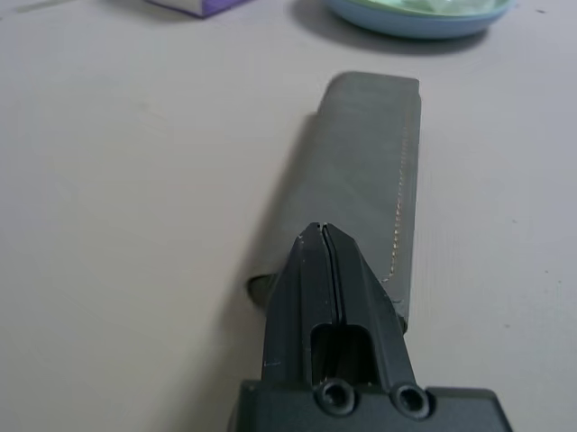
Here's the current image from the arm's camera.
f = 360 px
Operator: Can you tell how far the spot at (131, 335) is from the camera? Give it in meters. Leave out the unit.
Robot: 0.143
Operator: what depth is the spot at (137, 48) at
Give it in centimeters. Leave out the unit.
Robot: 30.9
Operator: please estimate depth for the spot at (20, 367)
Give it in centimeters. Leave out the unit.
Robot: 13.2
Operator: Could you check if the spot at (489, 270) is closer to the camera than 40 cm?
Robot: Yes
